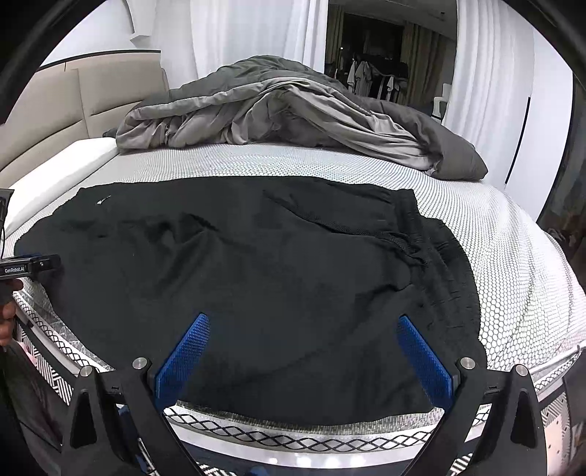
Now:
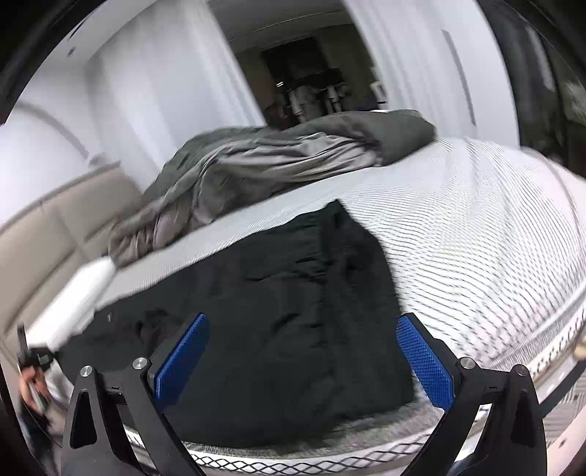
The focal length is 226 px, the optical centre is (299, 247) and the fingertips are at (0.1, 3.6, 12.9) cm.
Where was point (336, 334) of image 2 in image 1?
[440, 320]
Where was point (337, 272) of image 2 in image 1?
[430, 262]
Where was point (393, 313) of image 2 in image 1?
[475, 318]
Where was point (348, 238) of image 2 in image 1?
[431, 233]
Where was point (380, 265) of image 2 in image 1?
[464, 272]
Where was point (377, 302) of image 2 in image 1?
[465, 304]
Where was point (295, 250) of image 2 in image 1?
[368, 218]
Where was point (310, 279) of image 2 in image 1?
[399, 256]
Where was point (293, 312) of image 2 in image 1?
[392, 285]
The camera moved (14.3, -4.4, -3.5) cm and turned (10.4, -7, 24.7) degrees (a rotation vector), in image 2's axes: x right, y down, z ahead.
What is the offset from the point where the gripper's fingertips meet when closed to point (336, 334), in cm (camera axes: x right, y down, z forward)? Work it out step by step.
Match in image 1: (440, 320)
Lens distortion: too large to triangulate
Depth by eye ≈ 18.7 cm
Right of the camera ≈ 3.3 cm
Down from the camera ≈ 7.7 cm
From the fingertips = (right, down, depth) - fingertips = (3.3, 7.7, 18.7) - (0.1, 3.6, 12.9) = (3.2, 4.1, 5.8) cm
Between the fingers? no
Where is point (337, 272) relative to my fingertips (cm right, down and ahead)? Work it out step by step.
Match in image 1: (430, 262)
Lens distortion: too large to triangulate
Depth by eye ≈ 25.1 cm
Right of the camera = (x - centre x) * depth / focal length = (337 - 299) * 25.1 / 226 = 4.2 cm
Down from the camera = (y - centre y) * depth / focal length = (272 - 247) * 25.1 / 226 = 2.8 cm
From the fingertips = (right, down, depth) - fingertips = (4.2, 2.8, 25.1) - (0.1, 3.6, 12.9) = (4.1, -0.8, 12.2) cm
Between the fingers? no
